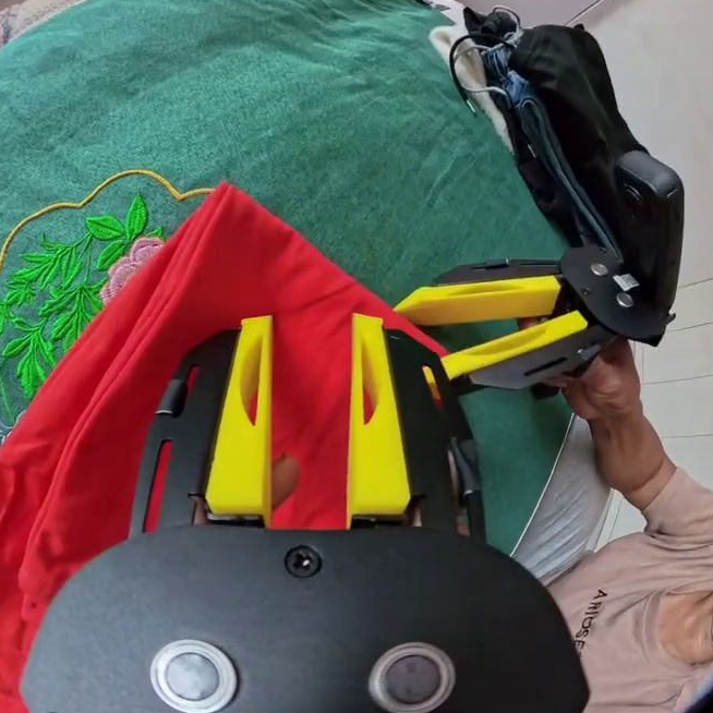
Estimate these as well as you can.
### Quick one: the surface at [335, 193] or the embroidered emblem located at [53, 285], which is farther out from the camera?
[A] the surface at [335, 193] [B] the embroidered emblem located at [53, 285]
[A] the surface at [335, 193]

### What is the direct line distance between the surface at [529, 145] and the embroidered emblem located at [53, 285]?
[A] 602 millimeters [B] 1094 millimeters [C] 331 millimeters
[A] 602 millimeters

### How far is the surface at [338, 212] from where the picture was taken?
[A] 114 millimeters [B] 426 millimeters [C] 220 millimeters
[C] 220 millimeters

